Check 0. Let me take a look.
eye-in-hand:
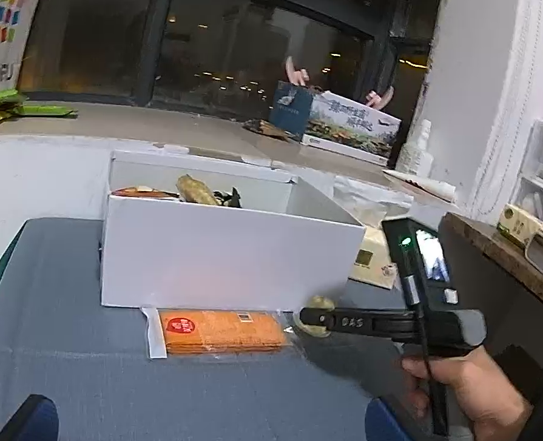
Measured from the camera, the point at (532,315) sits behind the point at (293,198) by forty-five centimetres.
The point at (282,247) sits thirty-nine centimetres from the camera.
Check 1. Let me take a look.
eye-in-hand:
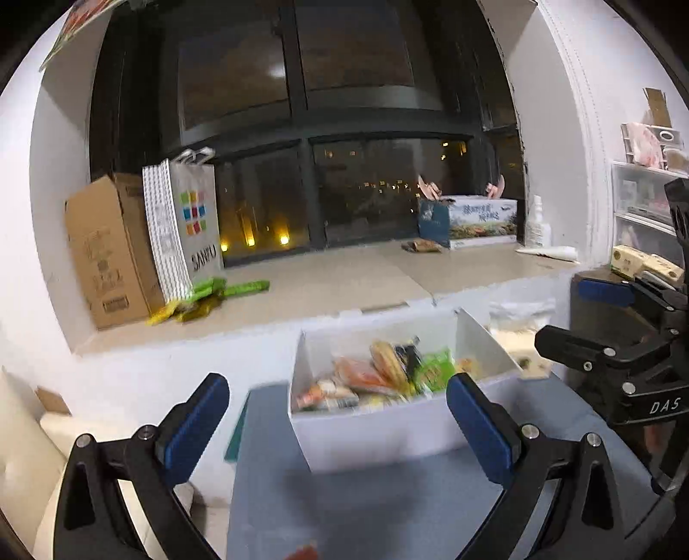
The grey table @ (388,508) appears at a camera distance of twenty-four centimetres.
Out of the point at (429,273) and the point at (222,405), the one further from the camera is the point at (429,273).
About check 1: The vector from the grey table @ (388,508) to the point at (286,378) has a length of thirty-two centimetres.
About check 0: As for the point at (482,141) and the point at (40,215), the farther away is the point at (482,141).
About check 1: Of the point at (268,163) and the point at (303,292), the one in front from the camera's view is the point at (303,292).
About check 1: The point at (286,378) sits fifty centimetres from the camera.
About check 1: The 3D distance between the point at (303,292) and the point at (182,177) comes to fifty centimetres.
